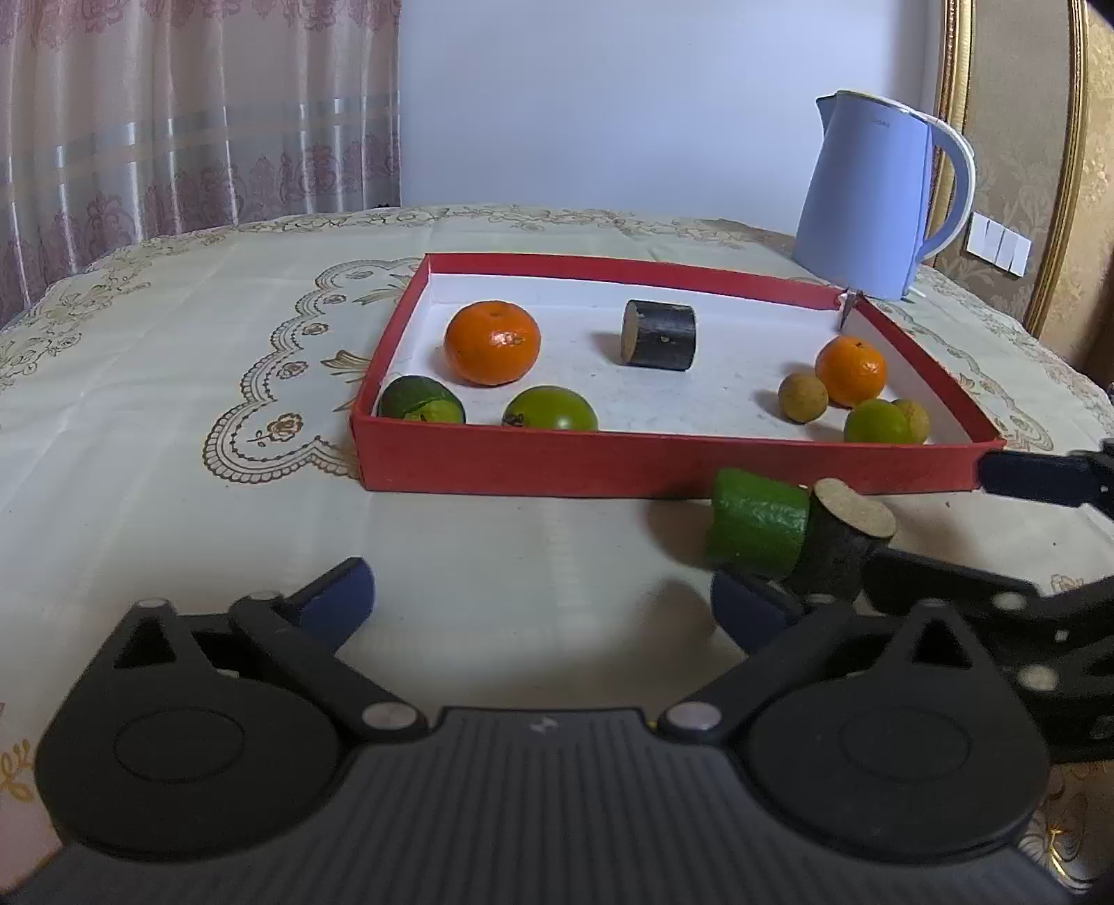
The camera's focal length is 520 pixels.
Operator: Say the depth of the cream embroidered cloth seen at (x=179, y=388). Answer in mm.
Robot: The camera is 234 mm from the cream embroidered cloth seen at (x=179, y=388).
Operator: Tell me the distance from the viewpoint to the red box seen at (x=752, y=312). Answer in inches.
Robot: About 13.4 in.
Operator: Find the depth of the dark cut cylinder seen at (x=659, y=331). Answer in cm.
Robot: The camera is 25.5 cm from the dark cut cylinder seen at (x=659, y=331).
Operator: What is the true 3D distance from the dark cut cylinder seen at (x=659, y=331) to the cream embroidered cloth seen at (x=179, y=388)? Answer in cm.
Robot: They're about 26.1 cm apart.
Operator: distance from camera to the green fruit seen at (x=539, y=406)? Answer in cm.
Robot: 18.4 cm.
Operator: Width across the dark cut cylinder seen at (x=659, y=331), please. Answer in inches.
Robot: Somewhere near 1.5 in.
